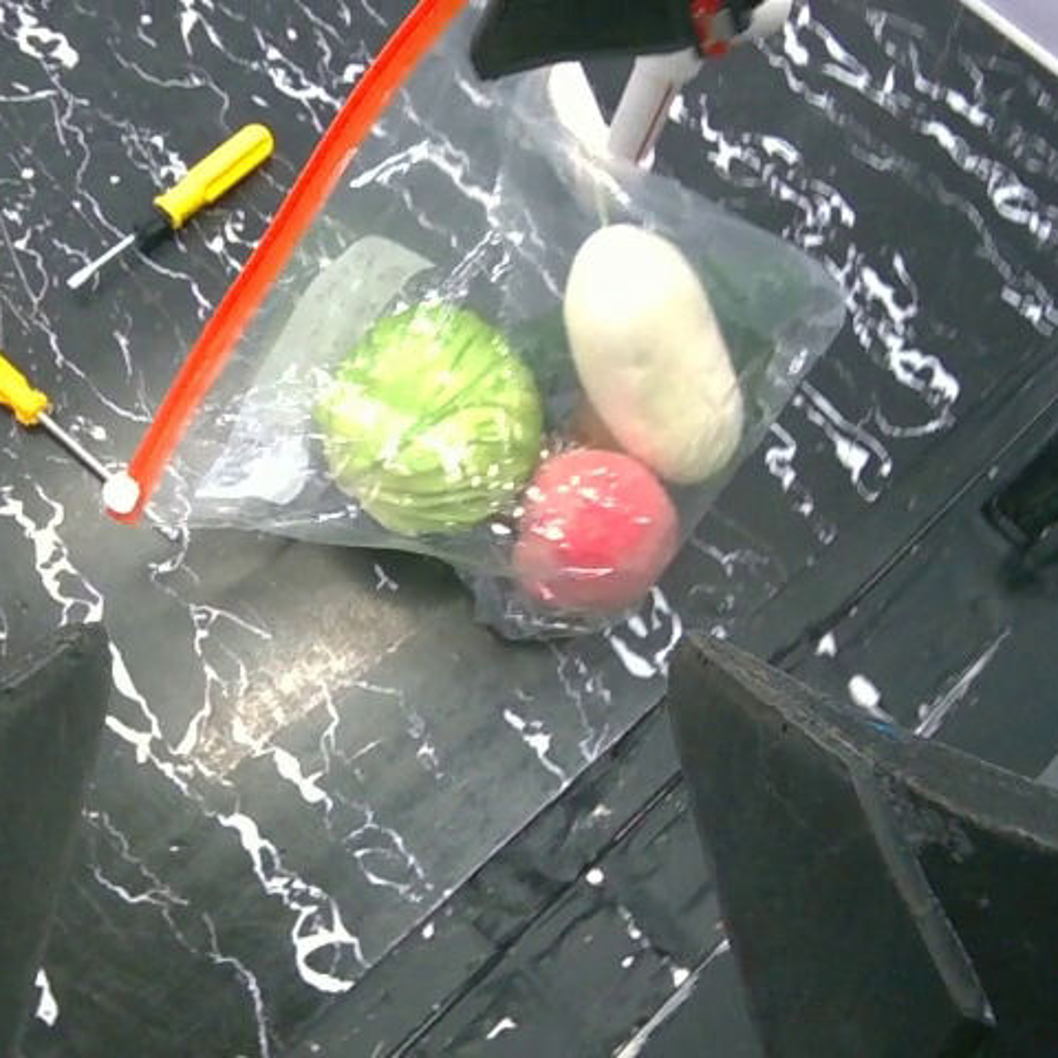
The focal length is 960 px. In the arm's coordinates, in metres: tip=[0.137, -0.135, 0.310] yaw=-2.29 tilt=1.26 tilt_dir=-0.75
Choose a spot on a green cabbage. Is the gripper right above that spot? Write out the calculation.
Green cabbage: at (426, 413)
Where the gripper would land: (323, 824)
Error right in the picture ≈ 0.035 m
Error up in the picture ≈ 0.160 m
Picture right, in the arm's axes = (cos(yaw), sin(yaw)) = (cos(-2.29), sin(-2.29)) = (-0.659, -0.752)
Picture up, in the arm's axes = (-sin(yaw), cos(yaw)) = (0.752, -0.659)
Move = error right · picture right + error up · picture up = 0.035 · (-0.659, -0.752) + 0.160 · (0.752, -0.659) = (0.097, -0.132) m
New position = tip + move = (0.137, -0.135) + (0.097, -0.132) = (0.234, -0.267) m
Distance to move = √(0.097² + (-0.132)²) = 0.164 m
Lined up (within 0.02 m)? 0.164 ≥ 0.02, so no
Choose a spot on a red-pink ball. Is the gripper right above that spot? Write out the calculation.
Red-pink ball: at (594, 549)
Where the gripper would land: (323, 824)
Error right in the picture ≈ 0.108 m
Error up in the picture ≈ 0.105 m
Picture right, in the arm's axes = (cos(yaw), sin(yaw)) = (cos(-2.29), sin(-2.29)) = (-0.659, -0.752)
Picture up, in the arm's axes = (-sin(yaw), cos(yaw)) = (0.752, -0.659)
Move = error right · picture right + error up · picture up = 0.108 · (-0.659, -0.752) + 0.105 · (0.752, -0.659) = (0.008, -0.150) m
New position = tip + move = (0.137, -0.135) + (0.008, -0.150) = (0.145, -0.285) m
Distance to move = √(0.008² + (-0.150)²) = 0.150 m
Lined up (within 0.02 m)? 0.150 ≥ 0.02, so no
